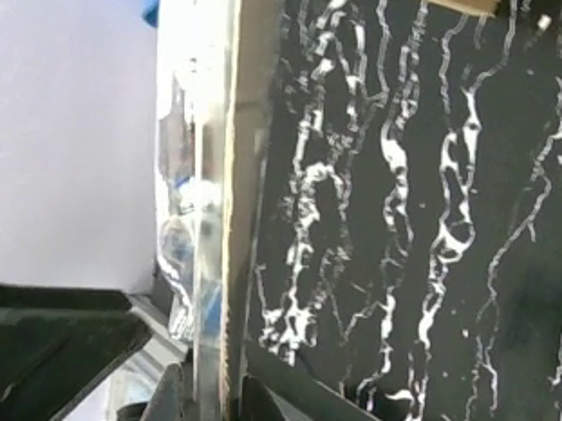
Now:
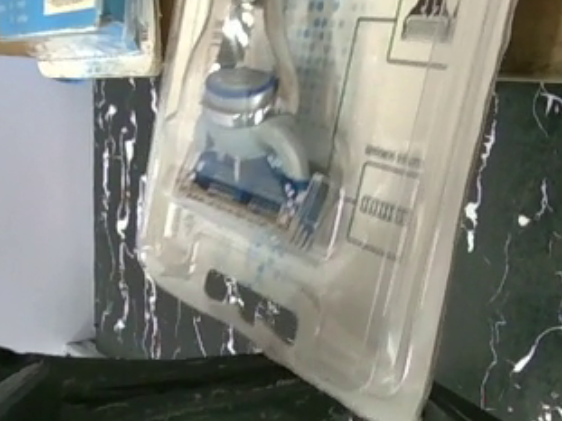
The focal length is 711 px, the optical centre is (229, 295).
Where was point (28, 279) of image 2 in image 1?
[93, 221]
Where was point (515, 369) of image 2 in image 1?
out of view
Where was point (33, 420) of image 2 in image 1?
on the gripper
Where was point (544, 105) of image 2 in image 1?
out of view
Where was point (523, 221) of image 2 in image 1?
out of view
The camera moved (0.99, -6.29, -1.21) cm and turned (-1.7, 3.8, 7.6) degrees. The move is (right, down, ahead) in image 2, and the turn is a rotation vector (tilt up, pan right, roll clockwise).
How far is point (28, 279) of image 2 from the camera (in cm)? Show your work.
Match in image 1: (93, 221)
Lens distortion: small
With the camera's turn undone = (93, 221) rotated by (1.7, -3.8, -7.6) degrees = (33, 221)
Shift in y = 221 - 279 = -58 px
Pixels from centre = 221 - 295 = -74 px
Depth = (focal length · move down - pixels from centre · move ahead) / shift = (711 · (-6.29) - (-74) · (-1.21)) / (-58) = (-4472.19 - 89.54) / (-58) = -4561.73 / (-58) = 78.7 cm
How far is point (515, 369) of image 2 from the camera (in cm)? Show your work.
Match in image 1: out of view, so can't triangulate
Depth by eye ≈ 37.2 cm
